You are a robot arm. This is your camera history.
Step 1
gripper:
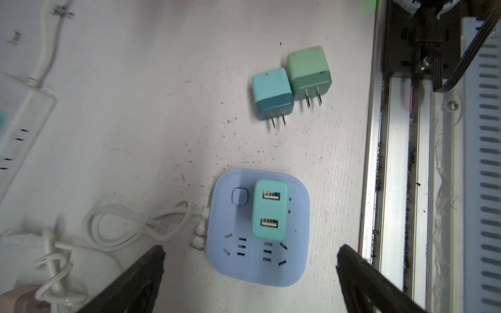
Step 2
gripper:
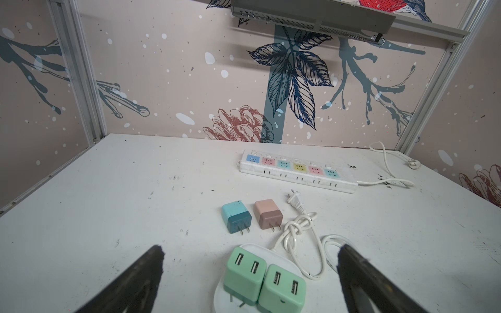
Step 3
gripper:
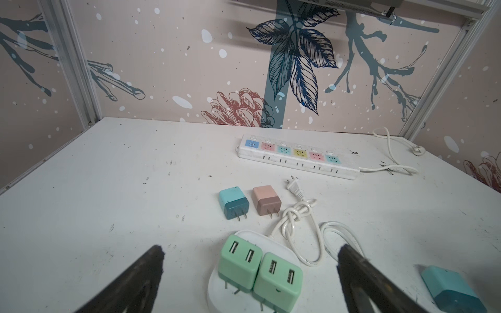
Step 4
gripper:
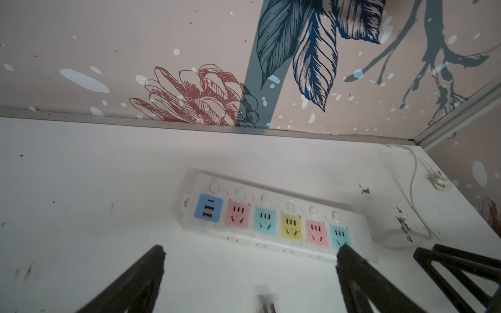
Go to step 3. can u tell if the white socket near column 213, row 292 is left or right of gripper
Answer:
left
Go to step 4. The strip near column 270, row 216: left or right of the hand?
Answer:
right
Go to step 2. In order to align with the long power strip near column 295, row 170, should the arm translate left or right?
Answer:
right
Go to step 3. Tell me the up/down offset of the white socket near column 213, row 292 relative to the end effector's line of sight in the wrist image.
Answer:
12 cm down
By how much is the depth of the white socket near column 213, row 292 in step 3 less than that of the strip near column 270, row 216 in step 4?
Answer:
8 cm
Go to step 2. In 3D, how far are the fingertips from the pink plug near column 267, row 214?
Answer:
23 cm
